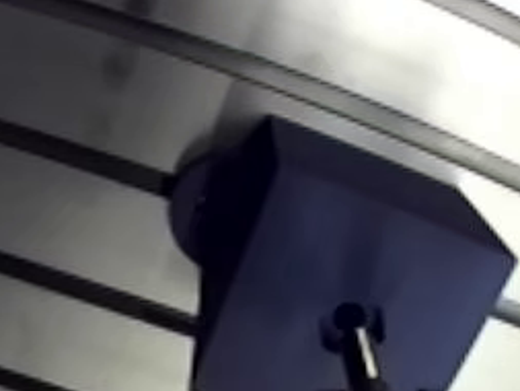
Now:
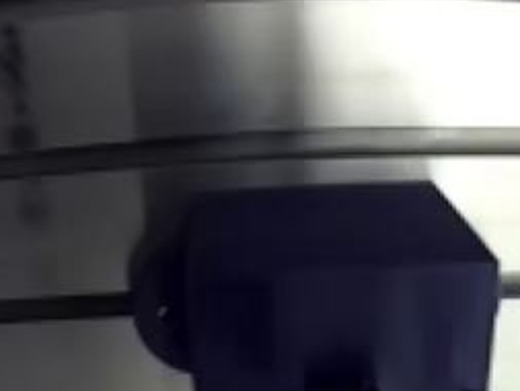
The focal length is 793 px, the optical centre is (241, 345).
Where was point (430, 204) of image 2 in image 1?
[457, 202]
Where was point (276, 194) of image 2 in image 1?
[331, 141]
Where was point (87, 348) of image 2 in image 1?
[102, 207]
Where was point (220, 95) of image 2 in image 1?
[319, 43]
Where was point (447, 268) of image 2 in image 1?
[471, 245]
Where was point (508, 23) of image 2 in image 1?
out of view
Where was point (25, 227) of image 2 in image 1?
[102, 79]
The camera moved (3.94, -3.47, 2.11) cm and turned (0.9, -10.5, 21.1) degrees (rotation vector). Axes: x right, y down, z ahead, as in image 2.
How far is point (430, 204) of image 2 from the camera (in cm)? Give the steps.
In image 1: (457, 202)
Lens distortion: too large to triangulate
Depth ≈ 21.7 cm
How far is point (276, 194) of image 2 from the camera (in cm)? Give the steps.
In image 1: (331, 141)
Lens distortion: too large to triangulate
Depth ≈ 23.0 cm
